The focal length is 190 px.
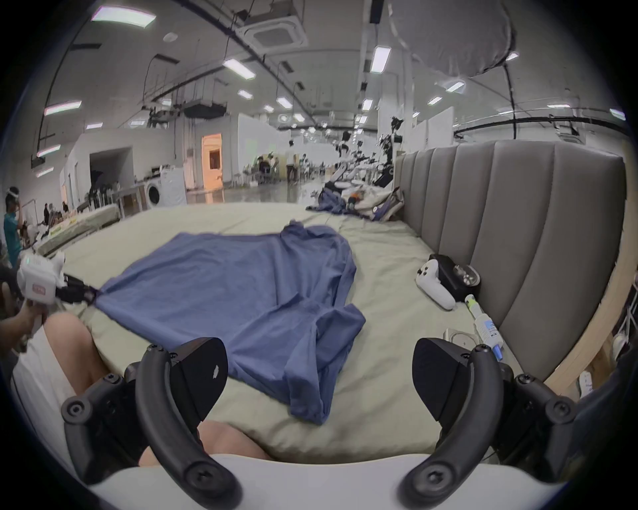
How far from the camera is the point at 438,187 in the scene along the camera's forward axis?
0.505 meters

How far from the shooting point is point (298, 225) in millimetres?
562

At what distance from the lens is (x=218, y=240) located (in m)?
0.558

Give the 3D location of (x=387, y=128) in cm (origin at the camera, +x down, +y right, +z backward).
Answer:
(-393.8, 213.7, -479.1)

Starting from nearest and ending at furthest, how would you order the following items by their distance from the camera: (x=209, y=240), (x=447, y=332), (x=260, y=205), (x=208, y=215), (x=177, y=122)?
1. (x=447, y=332)
2. (x=209, y=240)
3. (x=208, y=215)
4. (x=260, y=205)
5. (x=177, y=122)

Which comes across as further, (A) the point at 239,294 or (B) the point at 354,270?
(B) the point at 354,270

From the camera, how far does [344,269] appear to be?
0.390 m

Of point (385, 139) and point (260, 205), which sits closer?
point (260, 205)

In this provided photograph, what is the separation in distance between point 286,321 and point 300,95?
852.0 centimetres

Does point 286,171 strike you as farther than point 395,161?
Yes

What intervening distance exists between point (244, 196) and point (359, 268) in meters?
4.886

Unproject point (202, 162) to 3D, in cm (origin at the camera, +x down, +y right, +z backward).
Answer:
(-366.1, -457.3, -596.3)

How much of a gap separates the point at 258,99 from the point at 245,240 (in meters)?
8.213

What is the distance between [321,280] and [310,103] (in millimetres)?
8471

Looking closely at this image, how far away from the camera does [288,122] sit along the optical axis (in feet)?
21.168

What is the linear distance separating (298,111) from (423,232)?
806.3 cm

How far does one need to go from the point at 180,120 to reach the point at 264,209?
8.233m

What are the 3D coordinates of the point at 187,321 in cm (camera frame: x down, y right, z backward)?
(10.7, -21.2, -24.5)

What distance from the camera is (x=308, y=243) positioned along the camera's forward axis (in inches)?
20.35

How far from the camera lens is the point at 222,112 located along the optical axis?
17.488 ft

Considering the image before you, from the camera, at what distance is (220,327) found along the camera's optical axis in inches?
9.86

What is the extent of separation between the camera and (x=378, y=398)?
0.168 m

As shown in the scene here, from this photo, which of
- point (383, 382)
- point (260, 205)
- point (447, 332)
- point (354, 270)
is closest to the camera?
point (383, 382)
